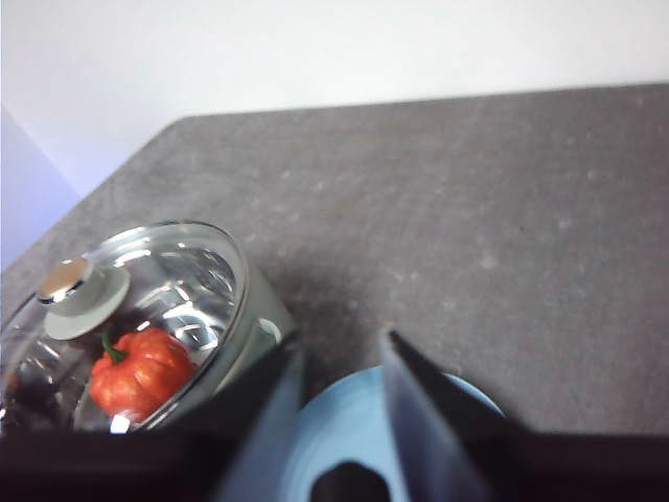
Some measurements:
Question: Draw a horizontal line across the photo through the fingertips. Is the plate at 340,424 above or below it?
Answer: Below.

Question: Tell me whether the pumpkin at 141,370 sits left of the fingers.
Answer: Yes.

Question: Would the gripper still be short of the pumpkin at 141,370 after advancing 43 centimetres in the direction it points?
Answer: No.

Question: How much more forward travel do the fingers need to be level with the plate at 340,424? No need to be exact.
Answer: Roughly 20 centimetres.

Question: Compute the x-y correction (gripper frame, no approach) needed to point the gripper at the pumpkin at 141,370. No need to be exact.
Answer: 16 centimetres to the left and 16 centimetres down.

